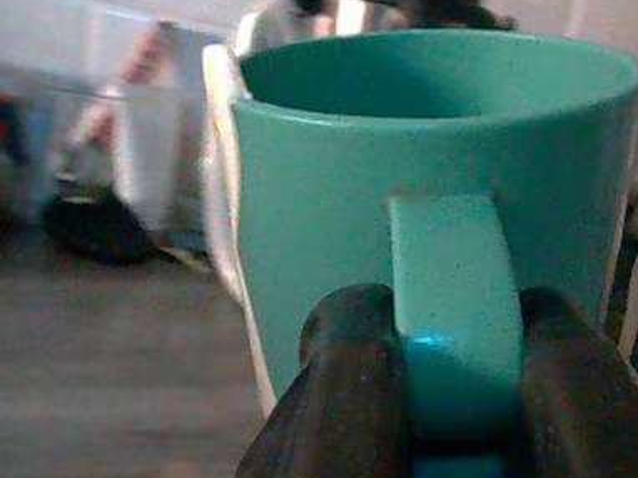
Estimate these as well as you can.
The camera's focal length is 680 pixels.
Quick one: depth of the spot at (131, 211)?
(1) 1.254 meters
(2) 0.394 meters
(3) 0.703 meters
3
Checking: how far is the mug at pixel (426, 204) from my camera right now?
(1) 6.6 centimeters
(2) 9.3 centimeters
2
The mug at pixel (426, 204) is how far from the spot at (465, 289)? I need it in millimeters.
18 millimeters.
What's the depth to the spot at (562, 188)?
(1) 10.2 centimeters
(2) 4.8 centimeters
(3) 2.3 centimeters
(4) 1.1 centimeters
1
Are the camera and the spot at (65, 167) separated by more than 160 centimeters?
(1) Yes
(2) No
2
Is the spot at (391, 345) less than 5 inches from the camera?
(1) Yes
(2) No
1
